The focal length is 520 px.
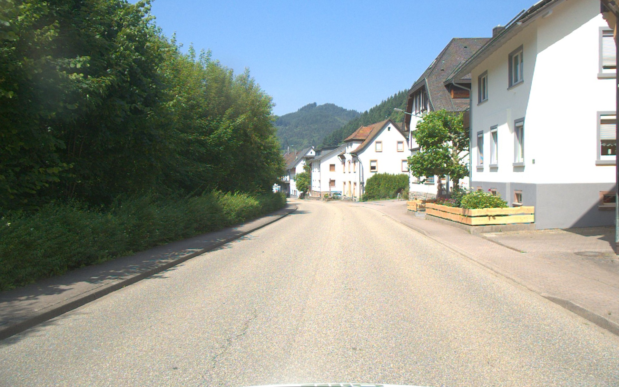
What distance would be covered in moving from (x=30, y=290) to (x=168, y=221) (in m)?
7.28

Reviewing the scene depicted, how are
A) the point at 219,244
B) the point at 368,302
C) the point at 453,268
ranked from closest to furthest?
1. the point at 368,302
2. the point at 453,268
3. the point at 219,244

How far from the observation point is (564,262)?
1188 cm

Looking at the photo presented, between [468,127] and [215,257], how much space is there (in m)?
18.8

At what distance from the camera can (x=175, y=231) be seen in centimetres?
1657

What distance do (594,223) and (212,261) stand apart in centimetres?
1391

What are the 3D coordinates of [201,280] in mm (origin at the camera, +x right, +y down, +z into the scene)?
(-2153, 1646, 9940)

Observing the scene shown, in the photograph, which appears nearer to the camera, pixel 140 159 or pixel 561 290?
pixel 561 290

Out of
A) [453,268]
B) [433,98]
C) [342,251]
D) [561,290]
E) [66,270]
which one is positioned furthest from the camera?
[433,98]

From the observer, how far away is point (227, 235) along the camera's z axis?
19.5 m

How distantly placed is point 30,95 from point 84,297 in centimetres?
427

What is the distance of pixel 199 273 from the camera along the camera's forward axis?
432 inches

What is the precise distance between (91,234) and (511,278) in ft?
27.9

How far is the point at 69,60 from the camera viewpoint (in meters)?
12.1

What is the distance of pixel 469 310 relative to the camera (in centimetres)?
695

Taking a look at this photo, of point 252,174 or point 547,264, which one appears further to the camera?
point 252,174

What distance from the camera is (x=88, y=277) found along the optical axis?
10.1 m

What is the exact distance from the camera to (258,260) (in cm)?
1283

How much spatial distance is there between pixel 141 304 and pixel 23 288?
2469mm

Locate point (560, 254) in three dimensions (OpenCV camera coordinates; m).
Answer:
(6.11, 1.51, 12.93)

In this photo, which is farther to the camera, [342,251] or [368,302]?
[342,251]

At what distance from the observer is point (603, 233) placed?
16.6m

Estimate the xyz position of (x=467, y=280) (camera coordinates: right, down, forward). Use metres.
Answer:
(2.78, 1.56, 9.49)
